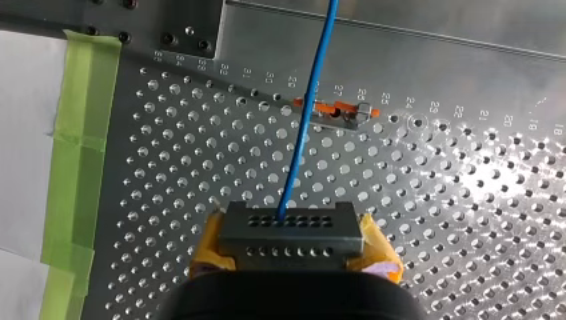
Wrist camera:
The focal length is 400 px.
Operator: What's the camera depth reading for the spot at pixel 402,99?
Robot: 33.6 cm
Operator: What's the 3D distance the spot at pixel 525,235 to the spot at pixel 479,198?
Robot: 4.9 cm
Operator: What distance is the spot at pixel 525,235 from the camera at?
Robot: 33.7 cm
Operator: For this image, determine the depth of the spot at pixel 457,87.
Robot: 33.1 cm
Operator: what depth is the spot at pixel 527,102 at
Robot: 32.7 cm
Operator: Camera distance of the spot at pixel 76,176?
Robot: 37.1 cm
